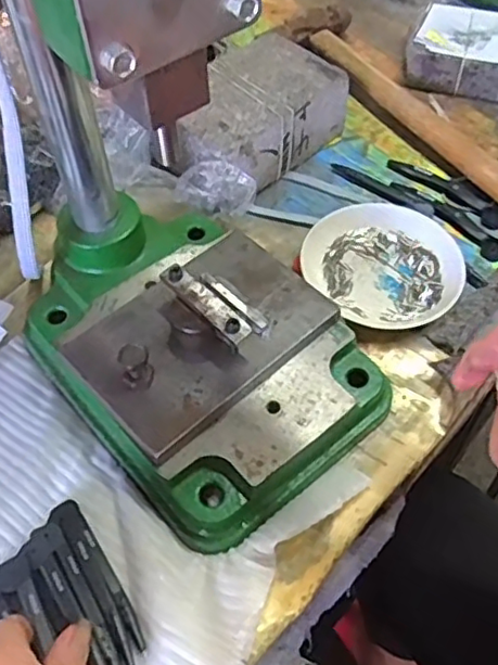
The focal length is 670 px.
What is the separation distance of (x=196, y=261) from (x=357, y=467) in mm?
171

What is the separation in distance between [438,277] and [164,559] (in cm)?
28.0

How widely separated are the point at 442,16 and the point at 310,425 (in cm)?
44.4

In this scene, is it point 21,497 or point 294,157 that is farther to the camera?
point 294,157

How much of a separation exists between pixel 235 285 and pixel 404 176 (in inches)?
8.39

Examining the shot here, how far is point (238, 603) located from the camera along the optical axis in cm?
35.9

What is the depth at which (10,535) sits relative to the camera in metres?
0.39

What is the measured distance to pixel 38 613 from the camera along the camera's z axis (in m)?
0.35

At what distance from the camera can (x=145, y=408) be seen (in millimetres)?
391

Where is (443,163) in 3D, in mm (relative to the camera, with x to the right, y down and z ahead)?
(165, -144, 561)

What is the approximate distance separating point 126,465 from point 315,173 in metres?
0.30

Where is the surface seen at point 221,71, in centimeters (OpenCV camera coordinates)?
(-2.3, -21.9, 55.6)

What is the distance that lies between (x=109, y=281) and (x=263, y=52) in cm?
25.6

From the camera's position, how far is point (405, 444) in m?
0.43

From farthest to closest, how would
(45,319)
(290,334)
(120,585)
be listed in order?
1. (45,319)
2. (290,334)
3. (120,585)

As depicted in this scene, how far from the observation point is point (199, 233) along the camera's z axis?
1.650 ft

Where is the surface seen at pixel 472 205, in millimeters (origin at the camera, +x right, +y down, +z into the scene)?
(182, -103, 536)

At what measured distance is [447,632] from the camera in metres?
0.43

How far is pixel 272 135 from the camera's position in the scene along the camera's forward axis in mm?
524

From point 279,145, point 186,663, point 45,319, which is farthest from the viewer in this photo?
point 279,145

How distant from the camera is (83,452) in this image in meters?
0.43

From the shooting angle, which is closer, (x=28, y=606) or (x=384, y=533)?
(x=28, y=606)

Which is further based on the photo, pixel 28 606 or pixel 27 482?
pixel 27 482
